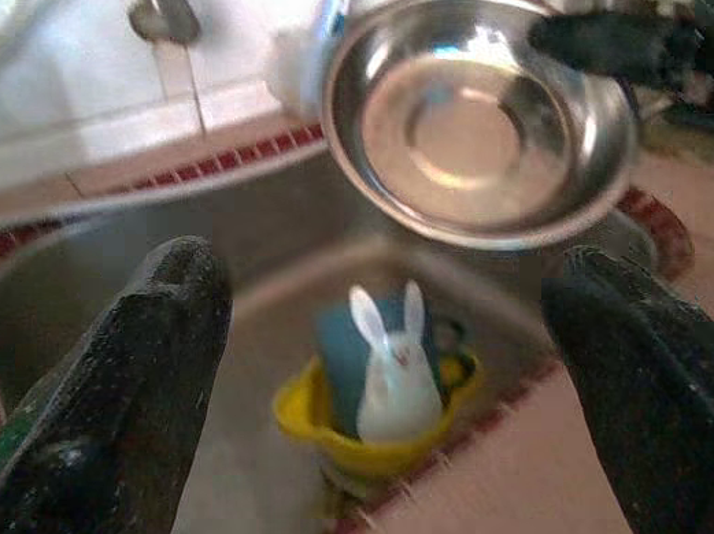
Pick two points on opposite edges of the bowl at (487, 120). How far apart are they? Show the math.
True size ≈ 14.5 cm
Edges: (323, 93), (635, 145)
Size in the image = √((635 − 323)² + (145 − 93)²) = 316 px
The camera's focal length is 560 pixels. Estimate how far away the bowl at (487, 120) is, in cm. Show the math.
Depth = focal length × true size / size in the image = 560 × 14.5 / 316 = 25.7 cm
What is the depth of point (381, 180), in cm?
26.4
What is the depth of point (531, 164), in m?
0.279
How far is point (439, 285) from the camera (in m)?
0.552
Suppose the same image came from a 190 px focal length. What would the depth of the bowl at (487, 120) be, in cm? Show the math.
Depth = focal length × true size / size in the image = 190 × 14.5 / 316 = 8.7 cm
